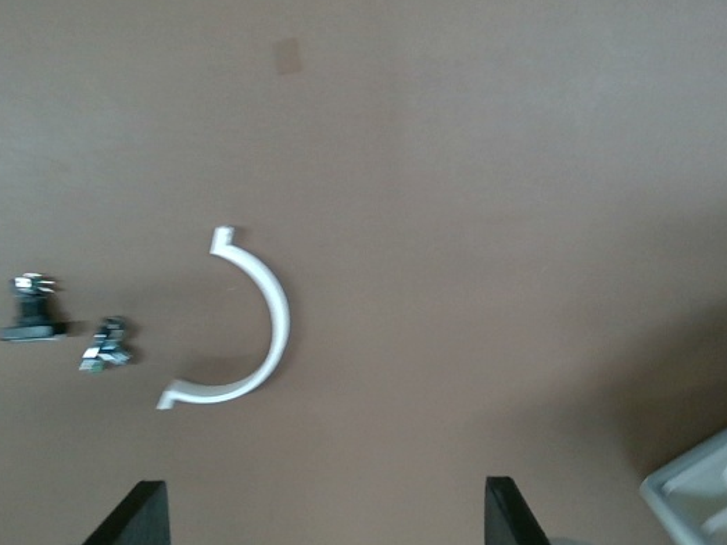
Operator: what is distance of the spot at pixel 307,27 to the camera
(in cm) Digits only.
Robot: 49.2
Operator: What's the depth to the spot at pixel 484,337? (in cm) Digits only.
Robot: 54.6
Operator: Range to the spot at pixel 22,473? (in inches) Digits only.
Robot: 22.5
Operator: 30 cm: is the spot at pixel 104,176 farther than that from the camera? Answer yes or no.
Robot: Yes
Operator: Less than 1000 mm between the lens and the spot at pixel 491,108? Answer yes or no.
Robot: Yes
